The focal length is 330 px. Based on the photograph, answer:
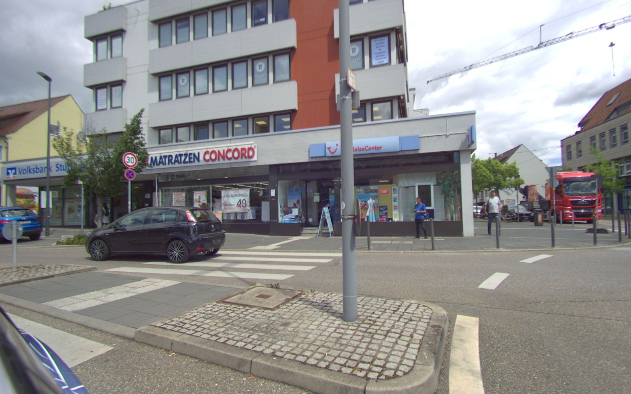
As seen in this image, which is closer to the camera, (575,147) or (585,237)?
(585,237)

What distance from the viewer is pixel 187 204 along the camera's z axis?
20.8 m

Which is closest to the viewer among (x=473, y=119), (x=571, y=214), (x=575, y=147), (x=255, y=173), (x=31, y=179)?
(x=473, y=119)

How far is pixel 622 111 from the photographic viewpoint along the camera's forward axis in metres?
39.0

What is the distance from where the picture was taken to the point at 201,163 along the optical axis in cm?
1735

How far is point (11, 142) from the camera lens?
2969 cm

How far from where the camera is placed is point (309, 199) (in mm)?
18578

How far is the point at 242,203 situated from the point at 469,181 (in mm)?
10605

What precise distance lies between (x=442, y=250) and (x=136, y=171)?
1310 cm

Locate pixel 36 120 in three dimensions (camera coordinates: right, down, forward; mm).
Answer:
(-26525, -7115, 31794)

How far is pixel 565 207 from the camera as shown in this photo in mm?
23939

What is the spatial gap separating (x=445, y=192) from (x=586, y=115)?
160 feet

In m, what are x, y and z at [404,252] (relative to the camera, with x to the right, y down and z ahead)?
(2.63, 1.55, 9.18)

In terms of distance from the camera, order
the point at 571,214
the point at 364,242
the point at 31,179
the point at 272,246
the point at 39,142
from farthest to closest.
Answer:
the point at 39,142 → the point at 571,214 → the point at 31,179 → the point at 364,242 → the point at 272,246

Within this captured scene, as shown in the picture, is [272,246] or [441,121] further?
[441,121]

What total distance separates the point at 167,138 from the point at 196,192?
548cm

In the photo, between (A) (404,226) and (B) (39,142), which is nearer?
(A) (404,226)

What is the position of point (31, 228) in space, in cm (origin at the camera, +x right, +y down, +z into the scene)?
(-1271, 145, 1492)

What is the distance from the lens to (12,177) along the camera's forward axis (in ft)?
71.6

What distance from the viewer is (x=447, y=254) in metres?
8.81

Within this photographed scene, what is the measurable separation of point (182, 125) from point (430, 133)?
15771mm

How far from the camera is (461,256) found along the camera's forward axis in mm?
8558

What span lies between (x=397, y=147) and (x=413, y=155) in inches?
37.4
